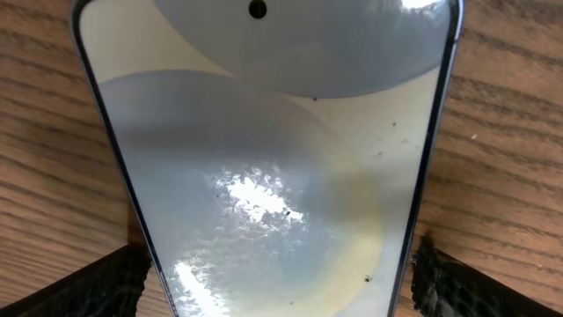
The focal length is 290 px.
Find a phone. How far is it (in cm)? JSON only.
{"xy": [270, 97], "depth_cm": 6.8}
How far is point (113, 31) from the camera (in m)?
0.06
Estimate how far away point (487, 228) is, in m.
0.09
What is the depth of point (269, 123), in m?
0.07
